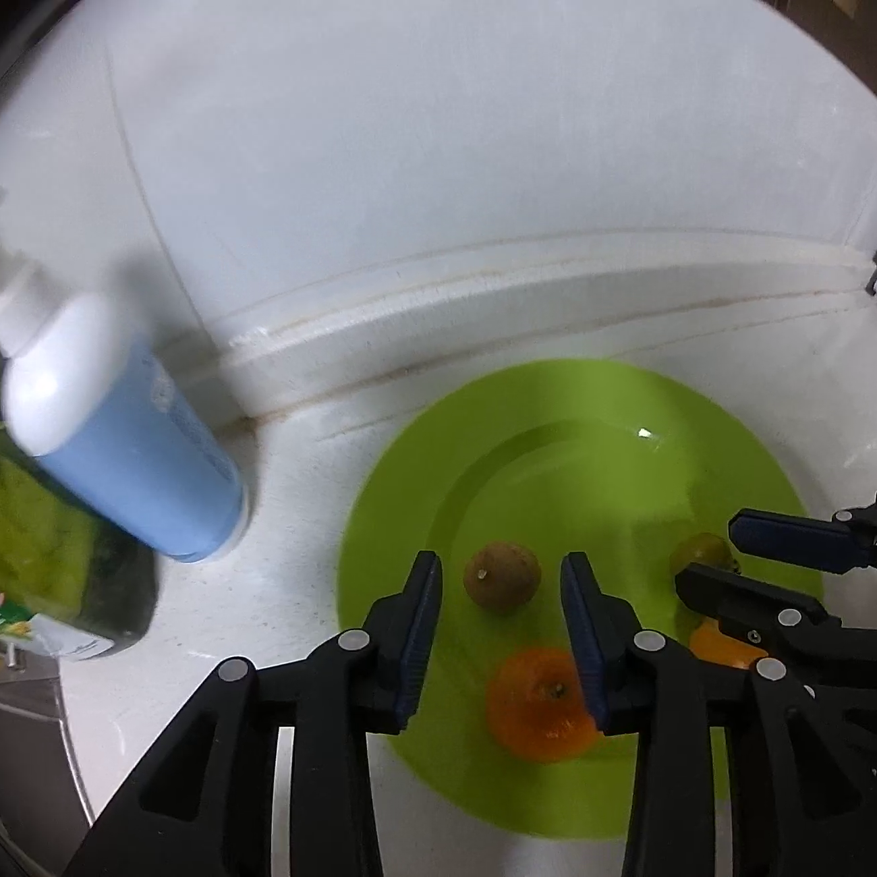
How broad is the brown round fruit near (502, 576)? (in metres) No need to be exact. 0.03 metres
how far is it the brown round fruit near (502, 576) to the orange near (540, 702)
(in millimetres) 48 millimetres
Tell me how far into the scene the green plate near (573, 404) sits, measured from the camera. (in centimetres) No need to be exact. 20 centimetres
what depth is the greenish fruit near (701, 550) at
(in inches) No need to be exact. 6 inches
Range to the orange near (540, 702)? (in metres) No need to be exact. 0.11 metres
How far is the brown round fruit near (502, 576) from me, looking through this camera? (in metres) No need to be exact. 0.14 metres
